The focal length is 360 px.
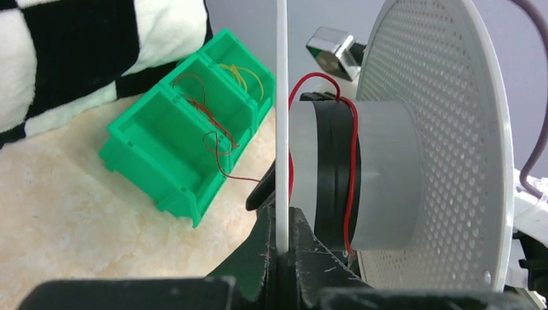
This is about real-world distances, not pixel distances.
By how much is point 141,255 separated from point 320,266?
0.46 m

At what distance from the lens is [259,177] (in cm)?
70.0

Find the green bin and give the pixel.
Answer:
(150,149)

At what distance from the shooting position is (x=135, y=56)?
504 mm

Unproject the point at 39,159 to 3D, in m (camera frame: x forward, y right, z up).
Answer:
(0.458, -0.299, -0.005)

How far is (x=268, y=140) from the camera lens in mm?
767

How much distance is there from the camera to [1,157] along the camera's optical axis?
43.2 cm

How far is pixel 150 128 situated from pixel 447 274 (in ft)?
1.75

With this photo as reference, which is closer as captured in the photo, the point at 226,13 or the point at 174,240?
the point at 174,240

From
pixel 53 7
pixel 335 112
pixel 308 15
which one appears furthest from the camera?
pixel 308 15

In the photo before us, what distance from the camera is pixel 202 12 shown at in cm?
58.7

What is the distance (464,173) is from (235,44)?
66.3cm

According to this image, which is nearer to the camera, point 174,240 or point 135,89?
point 174,240

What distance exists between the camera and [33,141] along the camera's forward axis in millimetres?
464

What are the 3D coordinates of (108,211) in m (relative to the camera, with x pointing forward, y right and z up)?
(0.485, -0.223, -0.076)

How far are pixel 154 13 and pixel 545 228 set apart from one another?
0.57m

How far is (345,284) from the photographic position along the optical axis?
0.08 meters

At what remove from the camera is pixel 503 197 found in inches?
3.86

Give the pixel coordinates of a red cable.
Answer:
(353, 155)
